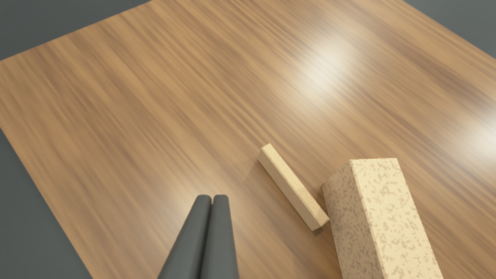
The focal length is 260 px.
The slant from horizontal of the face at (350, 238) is 90°.
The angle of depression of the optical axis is 61°.
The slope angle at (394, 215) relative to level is 0°.
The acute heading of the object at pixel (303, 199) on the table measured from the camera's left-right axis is 55°.
